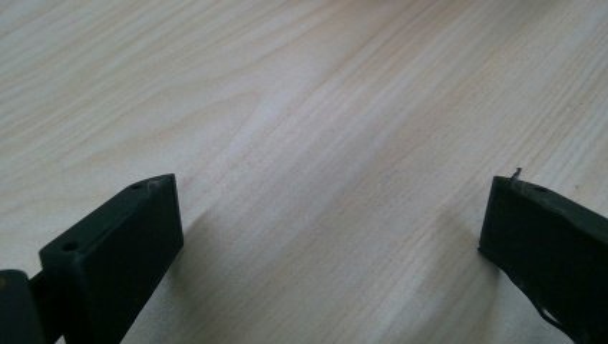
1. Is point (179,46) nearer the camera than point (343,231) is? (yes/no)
no
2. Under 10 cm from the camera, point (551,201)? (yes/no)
yes
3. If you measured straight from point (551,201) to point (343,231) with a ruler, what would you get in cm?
5.4 cm
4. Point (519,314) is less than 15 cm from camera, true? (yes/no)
yes
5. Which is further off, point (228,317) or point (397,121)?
point (397,121)
